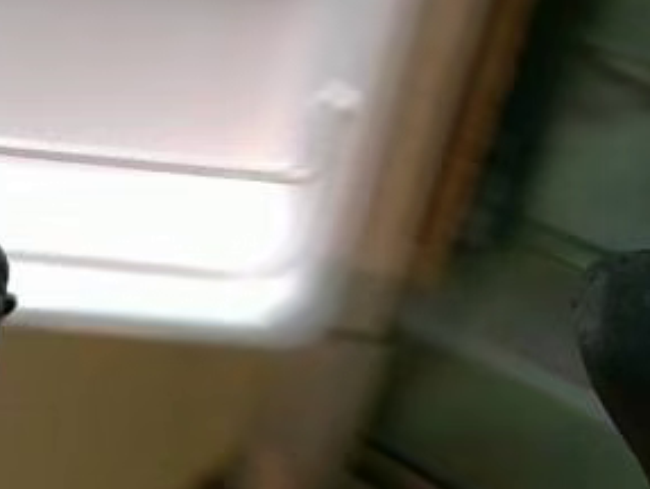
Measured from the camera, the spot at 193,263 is 0.282 m away.
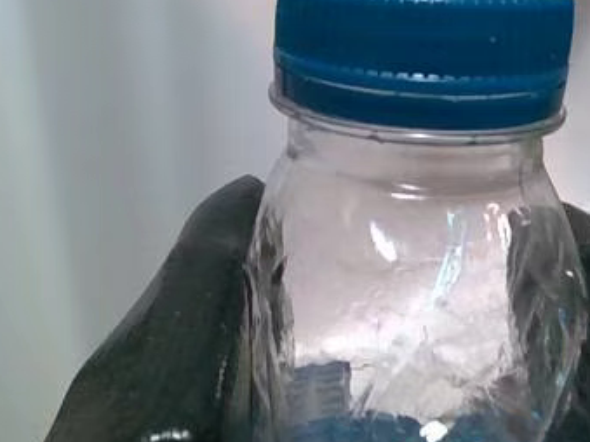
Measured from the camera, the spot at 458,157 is 0.069 m away.
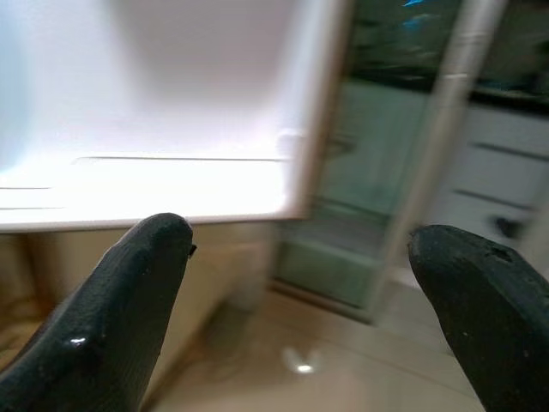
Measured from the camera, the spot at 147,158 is 0.346 m away.
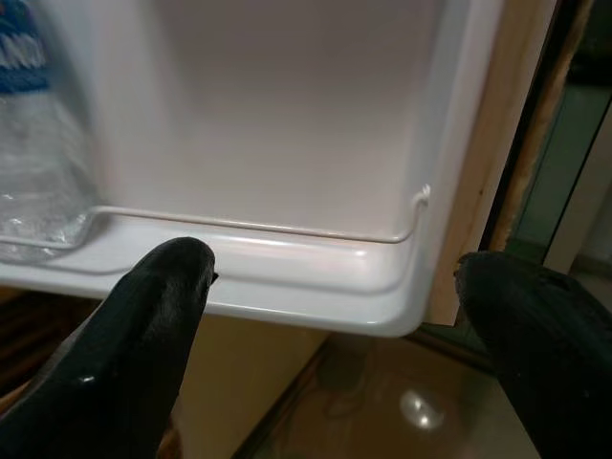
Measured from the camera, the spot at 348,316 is 0.213 m away.
